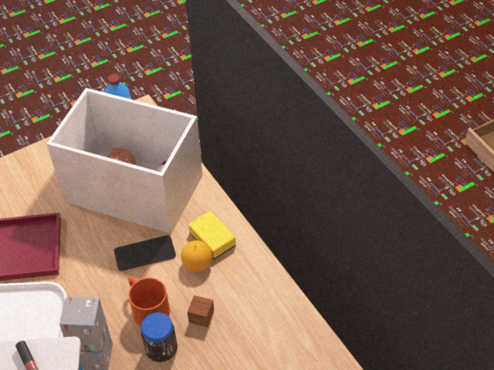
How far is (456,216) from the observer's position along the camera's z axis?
3.237 m

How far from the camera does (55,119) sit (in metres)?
3.622

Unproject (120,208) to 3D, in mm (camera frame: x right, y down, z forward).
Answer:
(-311, 58, 2130)

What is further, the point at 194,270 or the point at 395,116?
the point at 395,116

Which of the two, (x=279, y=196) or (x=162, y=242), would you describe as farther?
(x=279, y=196)

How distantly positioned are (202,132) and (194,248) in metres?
0.721

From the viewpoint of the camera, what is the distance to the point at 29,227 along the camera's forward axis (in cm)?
215.1

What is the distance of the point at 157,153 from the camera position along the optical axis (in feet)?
7.337

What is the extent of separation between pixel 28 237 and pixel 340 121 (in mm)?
842

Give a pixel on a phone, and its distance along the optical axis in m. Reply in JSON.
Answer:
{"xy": [144, 253], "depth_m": 2.085}

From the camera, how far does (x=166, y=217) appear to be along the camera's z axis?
2086mm

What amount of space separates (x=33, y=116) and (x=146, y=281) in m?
1.877

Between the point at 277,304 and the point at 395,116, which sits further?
the point at 395,116

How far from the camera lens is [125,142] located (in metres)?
2.253

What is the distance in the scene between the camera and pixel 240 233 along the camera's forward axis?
2.125 m

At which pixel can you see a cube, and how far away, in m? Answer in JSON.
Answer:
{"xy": [201, 311], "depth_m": 1.933}

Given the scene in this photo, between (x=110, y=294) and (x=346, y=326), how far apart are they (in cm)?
65.2

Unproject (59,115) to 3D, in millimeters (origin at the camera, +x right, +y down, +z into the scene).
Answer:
(-787, -294, 3636)

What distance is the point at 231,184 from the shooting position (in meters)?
2.633
